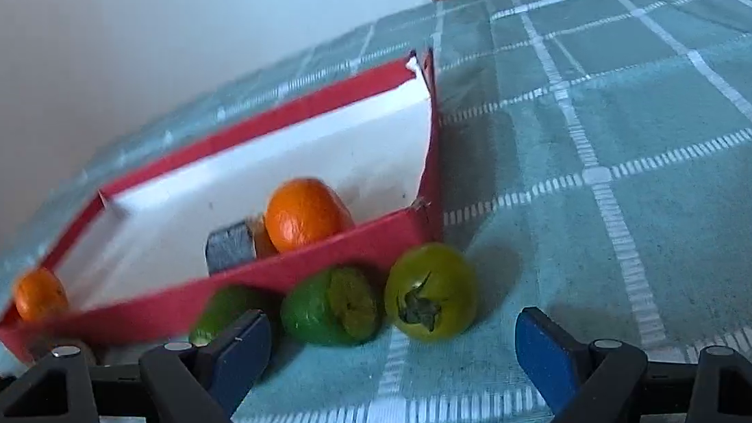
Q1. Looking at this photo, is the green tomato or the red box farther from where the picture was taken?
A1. The red box.

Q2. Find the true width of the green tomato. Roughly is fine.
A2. 0.03m.

